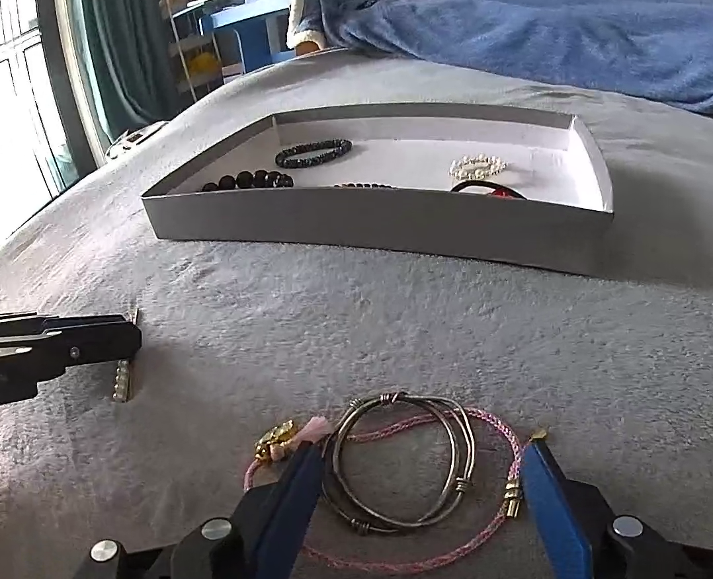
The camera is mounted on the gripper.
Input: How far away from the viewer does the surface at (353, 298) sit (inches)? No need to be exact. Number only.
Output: 7
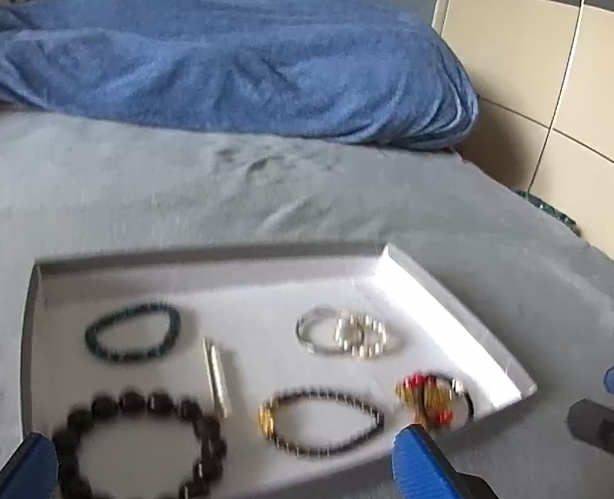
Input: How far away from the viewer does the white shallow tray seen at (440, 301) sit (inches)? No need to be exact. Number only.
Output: 14
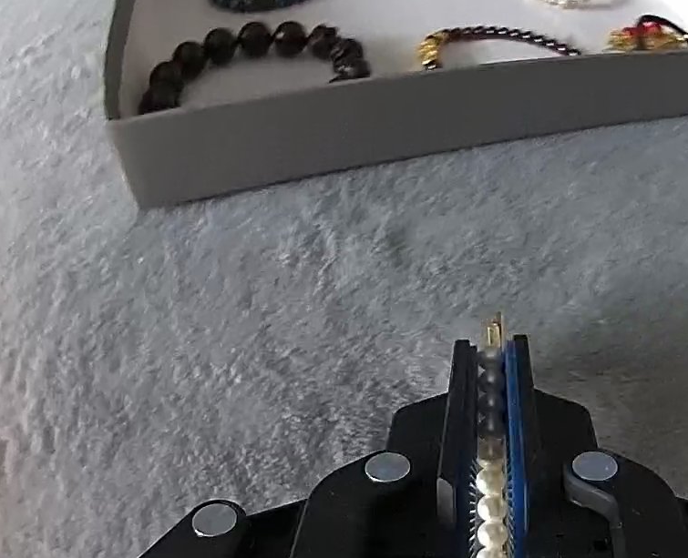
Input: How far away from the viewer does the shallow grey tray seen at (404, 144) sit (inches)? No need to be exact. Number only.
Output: 7
